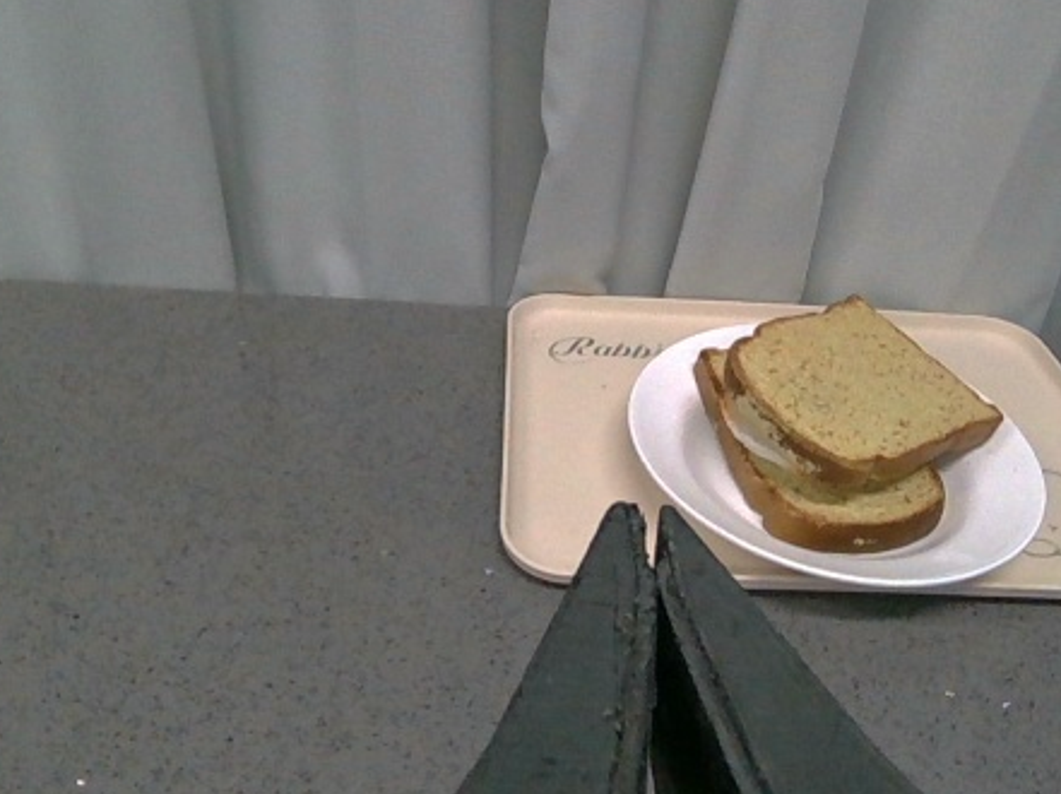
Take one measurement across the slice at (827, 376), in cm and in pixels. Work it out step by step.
True size ≈ 11.3 cm
Edge pixels: (763, 324), (931, 461)
Size in pixels = √((931 − 763)² + (461 − 324)²) = 217 px
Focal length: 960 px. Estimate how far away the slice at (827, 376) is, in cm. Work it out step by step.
Distance = focal length × true size / size in pixels = 960 × 11.3 / 217 = 50.0 cm
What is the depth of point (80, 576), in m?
0.450
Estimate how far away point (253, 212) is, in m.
0.658
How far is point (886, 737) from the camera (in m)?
0.408
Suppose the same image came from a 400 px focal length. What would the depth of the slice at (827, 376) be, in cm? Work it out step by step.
Distance = focal length × true size / size in pixels = 400 × 11.3 / 217 = 20.8 cm
